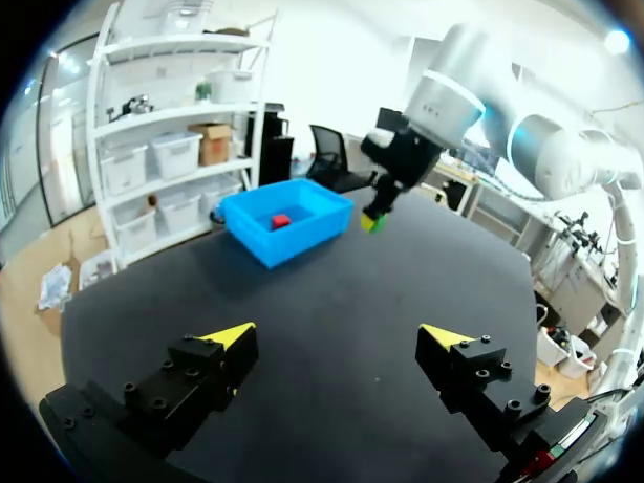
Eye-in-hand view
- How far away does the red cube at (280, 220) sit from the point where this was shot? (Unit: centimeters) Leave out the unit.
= 44.3
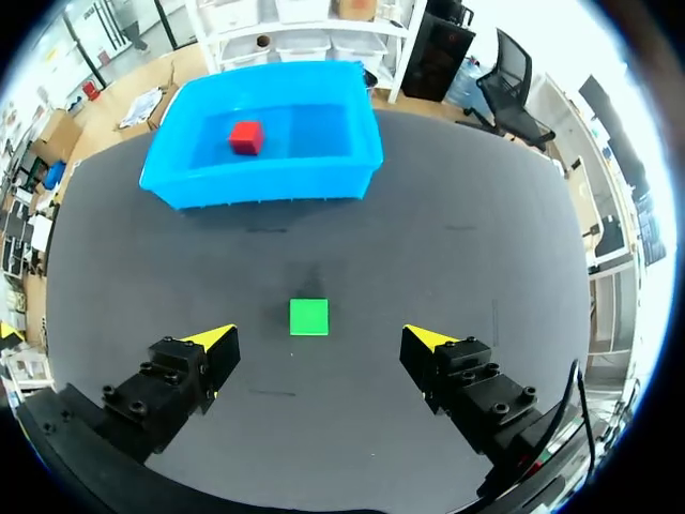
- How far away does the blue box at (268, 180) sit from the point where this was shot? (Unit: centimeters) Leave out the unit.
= 18.2
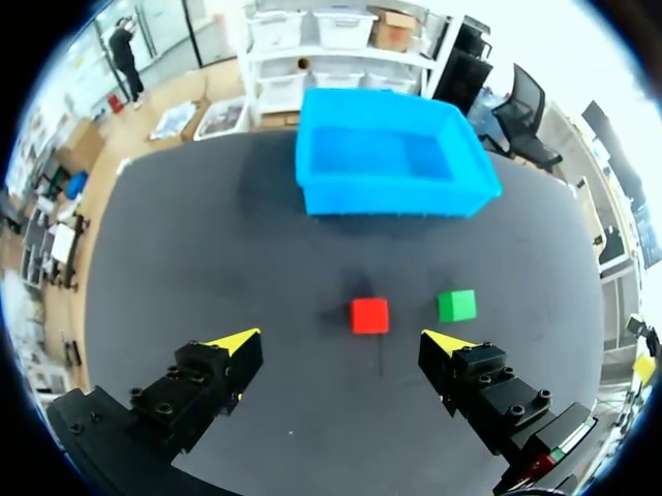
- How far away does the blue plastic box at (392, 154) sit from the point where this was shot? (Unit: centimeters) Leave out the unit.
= 28.3
